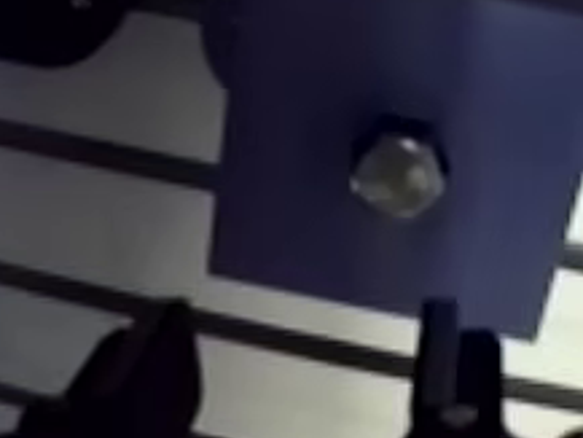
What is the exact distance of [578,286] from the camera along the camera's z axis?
292mm

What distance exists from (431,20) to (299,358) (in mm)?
153

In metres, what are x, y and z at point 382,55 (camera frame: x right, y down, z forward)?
(0.018, -0.032, 0.200)

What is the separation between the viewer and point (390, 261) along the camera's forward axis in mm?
220

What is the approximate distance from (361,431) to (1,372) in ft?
0.42

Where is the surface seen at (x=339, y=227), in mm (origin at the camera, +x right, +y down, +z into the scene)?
(10, 2, 219)

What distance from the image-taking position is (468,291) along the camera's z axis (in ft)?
0.72

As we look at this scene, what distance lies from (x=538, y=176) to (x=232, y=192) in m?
0.07

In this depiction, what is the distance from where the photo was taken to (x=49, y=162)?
0.31 m

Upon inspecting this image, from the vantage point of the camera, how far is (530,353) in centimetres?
30.5

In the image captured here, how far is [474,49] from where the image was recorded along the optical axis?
0.20 metres

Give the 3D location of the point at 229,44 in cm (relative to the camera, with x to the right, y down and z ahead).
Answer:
(-1.7, -4.6, 27.0)

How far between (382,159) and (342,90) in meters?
0.02

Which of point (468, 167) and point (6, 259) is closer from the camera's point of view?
point (468, 167)

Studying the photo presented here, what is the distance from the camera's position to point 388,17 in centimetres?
19.6

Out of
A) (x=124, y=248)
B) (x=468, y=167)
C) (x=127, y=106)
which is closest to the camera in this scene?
(x=468, y=167)

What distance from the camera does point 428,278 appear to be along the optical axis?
0.22 metres

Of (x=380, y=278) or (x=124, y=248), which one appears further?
(x=124, y=248)

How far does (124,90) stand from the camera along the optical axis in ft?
0.96

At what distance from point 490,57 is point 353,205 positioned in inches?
1.69

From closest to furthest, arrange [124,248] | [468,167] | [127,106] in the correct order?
[468,167] < [127,106] < [124,248]

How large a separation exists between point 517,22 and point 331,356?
0.514ft

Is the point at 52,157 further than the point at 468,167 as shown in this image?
Yes
